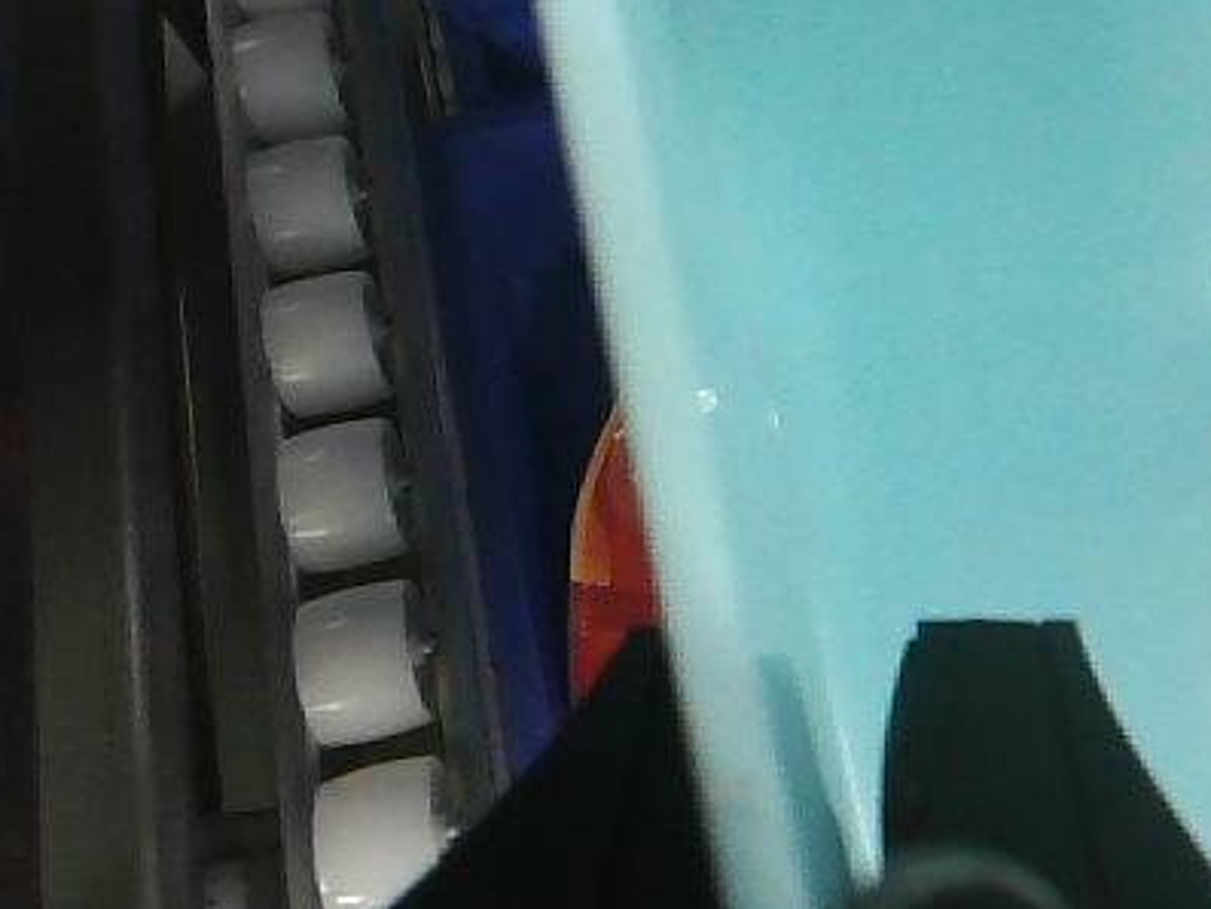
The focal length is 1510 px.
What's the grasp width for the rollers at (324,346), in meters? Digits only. 0.025
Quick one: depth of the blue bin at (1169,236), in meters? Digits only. 0.191
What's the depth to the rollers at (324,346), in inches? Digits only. 13.2
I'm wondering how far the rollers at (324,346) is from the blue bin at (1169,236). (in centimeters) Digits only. 21.3
